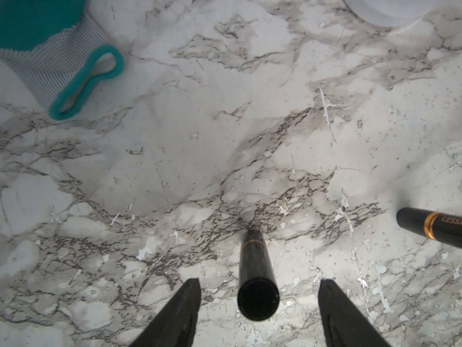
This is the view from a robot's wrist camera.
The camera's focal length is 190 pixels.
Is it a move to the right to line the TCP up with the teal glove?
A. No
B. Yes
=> A. No
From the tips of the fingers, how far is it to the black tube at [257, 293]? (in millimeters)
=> 3 millimeters
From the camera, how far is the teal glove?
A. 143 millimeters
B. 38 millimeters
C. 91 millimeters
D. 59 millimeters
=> A. 143 millimeters
